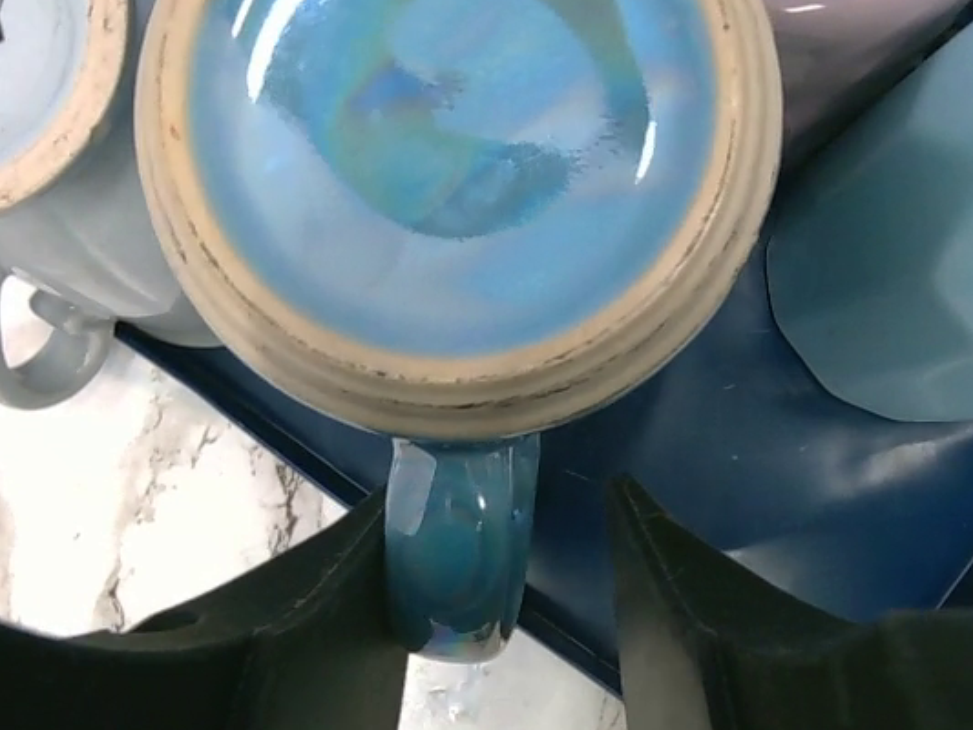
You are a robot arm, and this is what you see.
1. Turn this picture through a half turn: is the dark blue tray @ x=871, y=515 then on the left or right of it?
left
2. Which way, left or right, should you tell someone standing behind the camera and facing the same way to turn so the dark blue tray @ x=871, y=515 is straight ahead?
right
